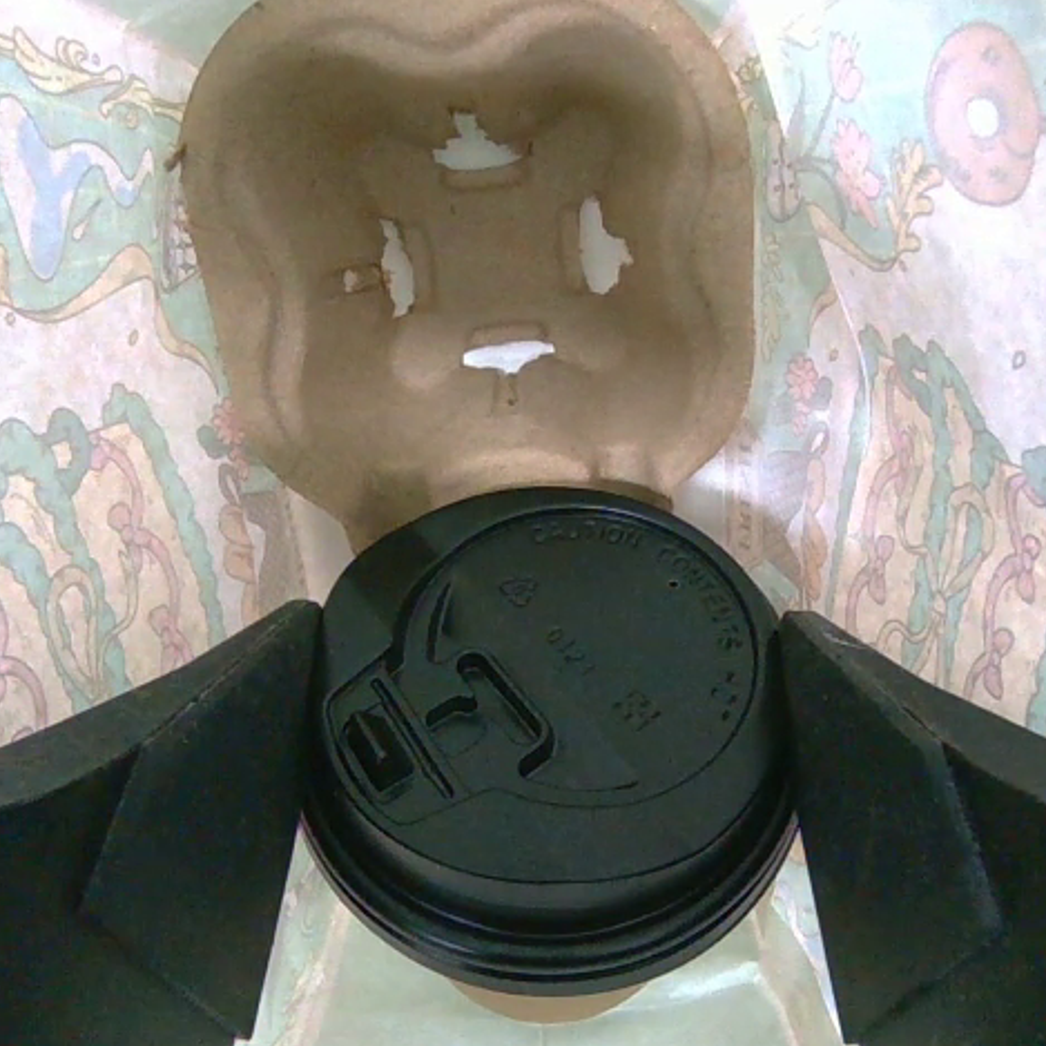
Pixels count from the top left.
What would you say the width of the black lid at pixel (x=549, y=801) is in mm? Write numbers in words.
sixty-six millimetres
